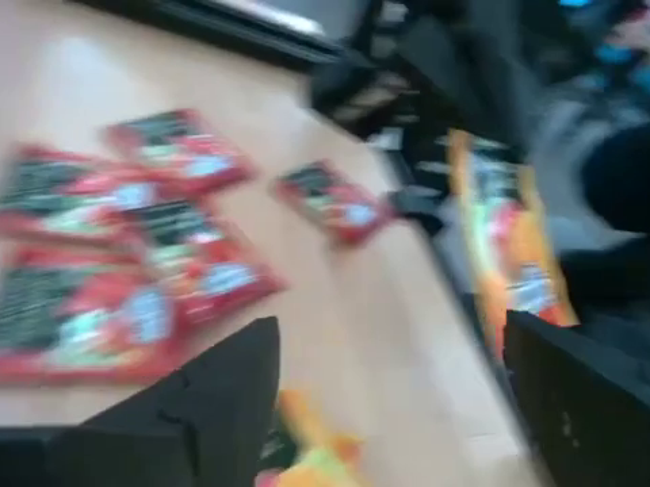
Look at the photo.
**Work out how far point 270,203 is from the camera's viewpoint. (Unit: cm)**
I'd estimate 30.0cm.

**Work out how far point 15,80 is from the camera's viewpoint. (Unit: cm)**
I'd estimate 28.7cm.

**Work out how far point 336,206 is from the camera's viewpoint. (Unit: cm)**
I'd estimate 31.9cm.

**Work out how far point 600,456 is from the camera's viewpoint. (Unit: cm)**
I'd estimate 6.9cm.

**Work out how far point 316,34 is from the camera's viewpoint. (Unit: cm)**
I'd estimate 51.3cm.

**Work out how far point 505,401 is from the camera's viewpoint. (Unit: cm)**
I'd estimate 25.5cm.

